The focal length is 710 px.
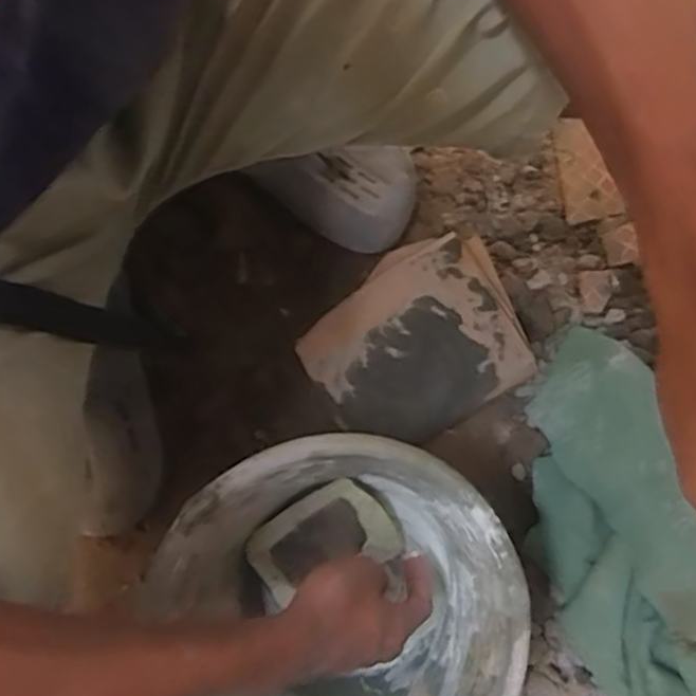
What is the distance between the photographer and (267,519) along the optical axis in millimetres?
595

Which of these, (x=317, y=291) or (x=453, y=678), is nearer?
(x=453, y=678)

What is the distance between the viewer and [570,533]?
584 millimetres

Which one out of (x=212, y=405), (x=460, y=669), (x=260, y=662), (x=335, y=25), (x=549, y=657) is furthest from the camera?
(x=212, y=405)

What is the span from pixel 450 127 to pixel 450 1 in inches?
2.57

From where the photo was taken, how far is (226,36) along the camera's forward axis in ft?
1.31

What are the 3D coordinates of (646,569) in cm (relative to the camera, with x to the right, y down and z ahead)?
(23.3, 17.2, 53.6)

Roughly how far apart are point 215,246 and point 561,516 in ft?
1.31

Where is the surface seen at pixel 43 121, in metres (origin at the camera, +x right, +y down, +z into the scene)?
(-0.139, -0.106, 0.342)

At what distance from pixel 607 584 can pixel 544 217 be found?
0.33 m

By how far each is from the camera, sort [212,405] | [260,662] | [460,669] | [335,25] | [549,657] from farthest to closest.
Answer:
[212,405], [549,657], [460,669], [260,662], [335,25]

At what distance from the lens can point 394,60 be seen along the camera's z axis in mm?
359

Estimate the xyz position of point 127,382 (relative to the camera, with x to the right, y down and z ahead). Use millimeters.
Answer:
(-187, 28, 647)

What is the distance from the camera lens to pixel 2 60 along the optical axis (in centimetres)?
28.0

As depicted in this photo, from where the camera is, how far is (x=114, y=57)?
0.33 metres

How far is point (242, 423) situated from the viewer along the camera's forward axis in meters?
0.66

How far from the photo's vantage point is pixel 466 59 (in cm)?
34.1

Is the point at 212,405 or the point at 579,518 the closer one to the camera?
the point at 579,518

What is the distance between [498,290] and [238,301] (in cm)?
24.6

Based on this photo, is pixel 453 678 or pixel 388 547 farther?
pixel 388 547

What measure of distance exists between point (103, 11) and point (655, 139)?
0.23 metres

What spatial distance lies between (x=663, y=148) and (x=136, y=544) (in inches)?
22.91

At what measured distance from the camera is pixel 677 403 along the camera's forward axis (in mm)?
218
